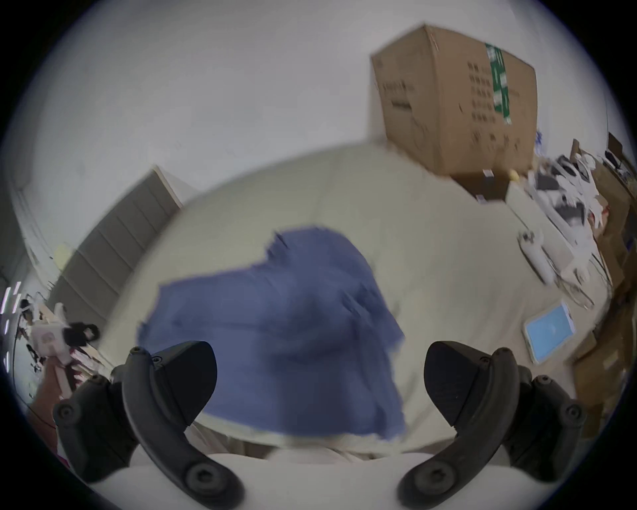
farther from lens, point 176,251 or point 483,257: point 176,251
point 394,346 distance from viewpoint: 242 mm
point 344,204 distance from lens: 505 mm
point 421,391 depth value: 187 mm
point 394,346 to point 366,201 straight line: 376 mm
